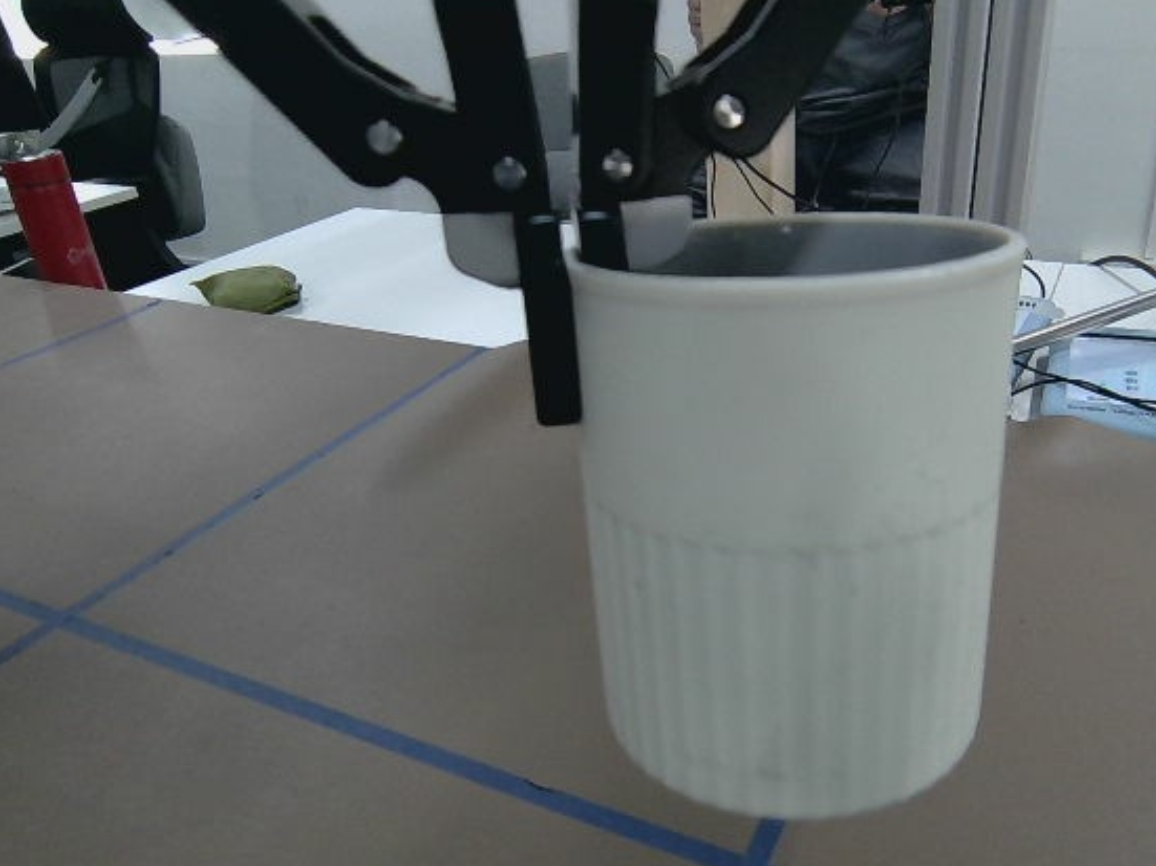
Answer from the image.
In reality, the cup at (x=796, y=384) is 3 in wide.
The span of the cup at (x=796, y=384) along its longest direction is 5 in.
The camera sees the cup at (x=796, y=384) at a depth of 6 in.
